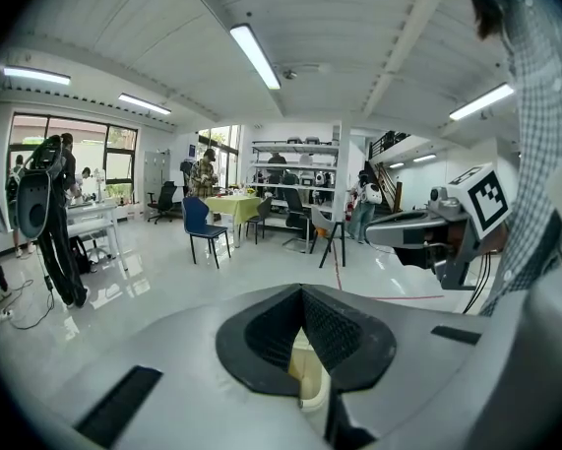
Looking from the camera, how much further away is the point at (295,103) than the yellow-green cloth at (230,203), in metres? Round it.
0.5 metres

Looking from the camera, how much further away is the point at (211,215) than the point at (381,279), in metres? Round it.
0.8 metres

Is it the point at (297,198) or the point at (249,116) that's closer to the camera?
the point at (297,198)

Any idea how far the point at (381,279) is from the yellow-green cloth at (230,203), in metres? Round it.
2.3 metres

